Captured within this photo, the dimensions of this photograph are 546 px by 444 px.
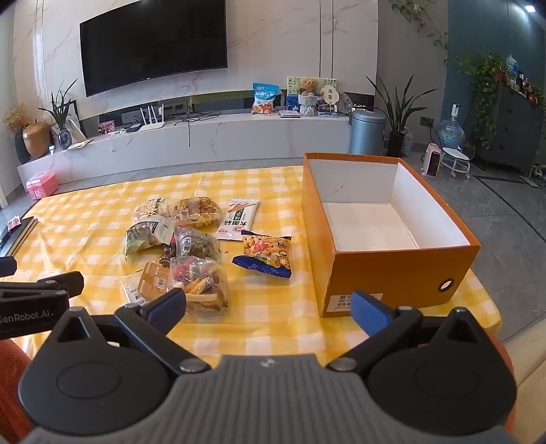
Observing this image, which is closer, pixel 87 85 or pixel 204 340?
pixel 204 340

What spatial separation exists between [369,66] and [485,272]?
5.669 ft

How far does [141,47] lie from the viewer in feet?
4.495

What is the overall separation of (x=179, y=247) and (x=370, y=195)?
409 millimetres

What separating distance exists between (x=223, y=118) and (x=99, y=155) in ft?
3.525

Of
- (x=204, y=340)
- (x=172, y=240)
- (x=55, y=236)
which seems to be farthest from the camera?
(x=55, y=236)

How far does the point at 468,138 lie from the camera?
1.865 meters

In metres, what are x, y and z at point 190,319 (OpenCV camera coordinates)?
(-0.106, 0.119, 0.323)

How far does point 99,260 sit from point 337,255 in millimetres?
427

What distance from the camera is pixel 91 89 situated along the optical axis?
1490 millimetres

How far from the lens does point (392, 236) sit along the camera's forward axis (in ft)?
1.493

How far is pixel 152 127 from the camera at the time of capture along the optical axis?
66.04 inches

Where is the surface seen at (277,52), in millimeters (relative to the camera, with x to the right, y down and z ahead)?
(64, -1352, 1582)

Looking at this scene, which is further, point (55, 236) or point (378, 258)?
point (55, 236)

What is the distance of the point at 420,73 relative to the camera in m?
1.645

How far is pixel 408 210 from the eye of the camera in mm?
459

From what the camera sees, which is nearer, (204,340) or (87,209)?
(204,340)

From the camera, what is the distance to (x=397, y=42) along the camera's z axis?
1498 millimetres

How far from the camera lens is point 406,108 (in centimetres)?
167.3

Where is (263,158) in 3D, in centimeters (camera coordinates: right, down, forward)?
(-3.8, -53.7, 184.3)

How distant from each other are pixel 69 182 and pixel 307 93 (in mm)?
2213

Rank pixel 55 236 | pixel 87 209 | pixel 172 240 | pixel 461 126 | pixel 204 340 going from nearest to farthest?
1. pixel 204 340
2. pixel 172 240
3. pixel 55 236
4. pixel 87 209
5. pixel 461 126

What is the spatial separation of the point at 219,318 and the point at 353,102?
2.058 m
